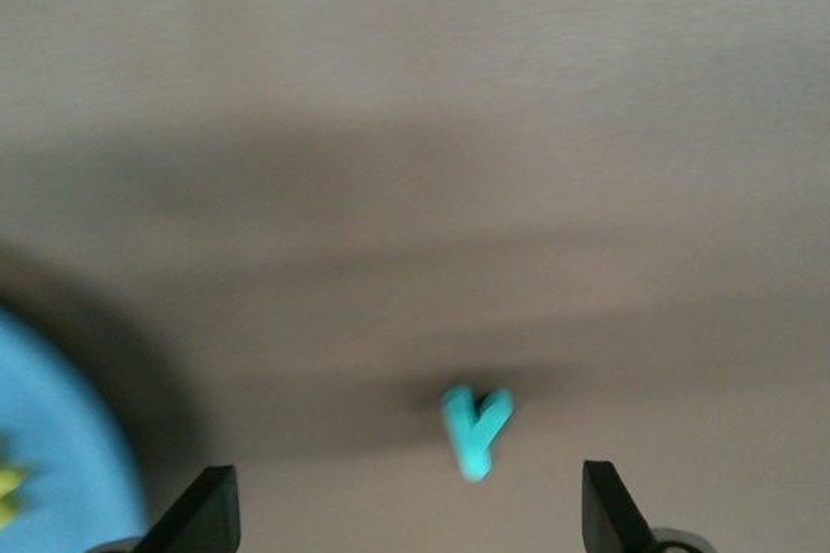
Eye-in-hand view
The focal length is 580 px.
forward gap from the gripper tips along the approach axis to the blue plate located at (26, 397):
4 cm.
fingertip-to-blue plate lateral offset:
Left by 14 cm.
